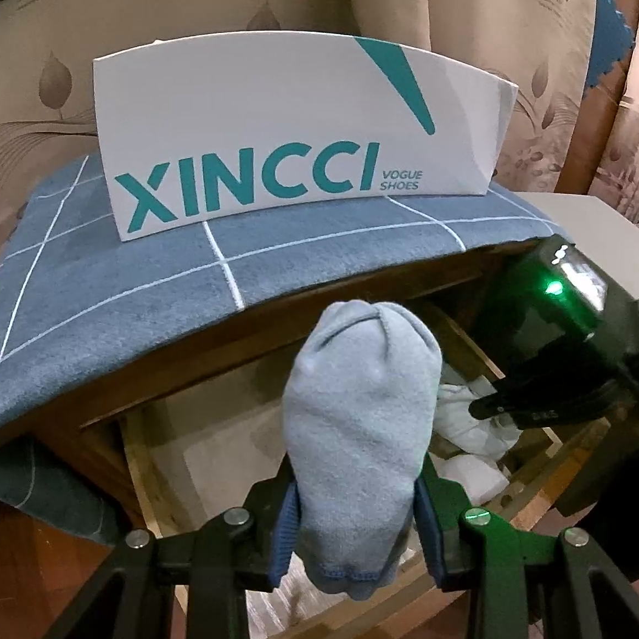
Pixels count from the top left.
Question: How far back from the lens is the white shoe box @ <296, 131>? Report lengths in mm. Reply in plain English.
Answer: Depth: 167 mm.

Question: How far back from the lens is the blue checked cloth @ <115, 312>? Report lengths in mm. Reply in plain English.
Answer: Depth: 119 mm.

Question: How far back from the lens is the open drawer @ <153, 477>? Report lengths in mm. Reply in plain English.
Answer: Depth: 268 mm.

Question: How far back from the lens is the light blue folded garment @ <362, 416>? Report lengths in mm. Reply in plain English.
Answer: Depth: 94 mm.

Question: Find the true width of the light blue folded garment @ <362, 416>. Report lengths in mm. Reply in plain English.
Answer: Something like 43 mm.

